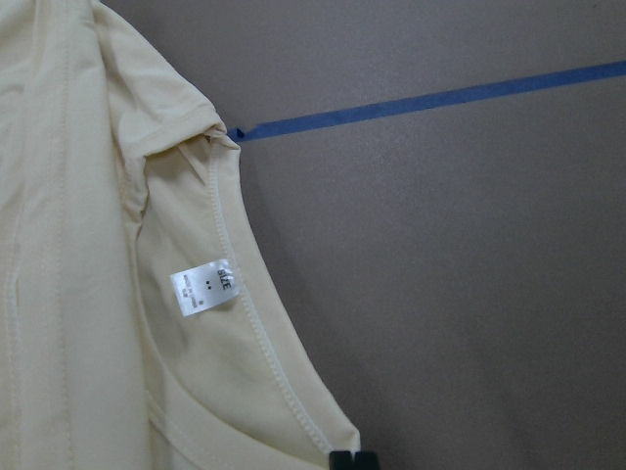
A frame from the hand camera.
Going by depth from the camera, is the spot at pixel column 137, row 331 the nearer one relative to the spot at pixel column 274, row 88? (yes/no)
yes
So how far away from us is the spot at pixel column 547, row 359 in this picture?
roughly 0.198 m
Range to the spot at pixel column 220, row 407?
roughly 0.189 m
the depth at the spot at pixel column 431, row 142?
roughly 0.247 m
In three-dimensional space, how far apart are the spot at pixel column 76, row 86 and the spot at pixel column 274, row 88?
roughly 0.106 m
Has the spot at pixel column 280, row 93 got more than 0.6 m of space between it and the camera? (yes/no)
no
